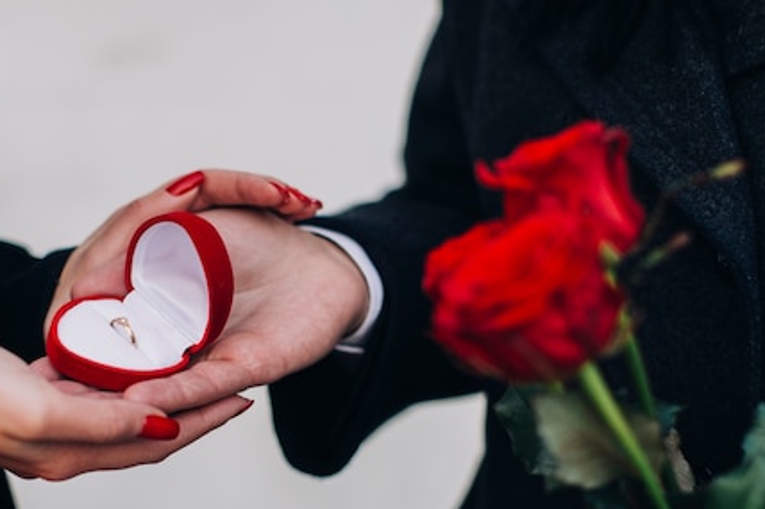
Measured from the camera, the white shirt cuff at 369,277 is 32.5 in away.
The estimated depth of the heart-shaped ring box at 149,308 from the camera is 30.4 in.
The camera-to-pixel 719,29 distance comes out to 28.7 in.
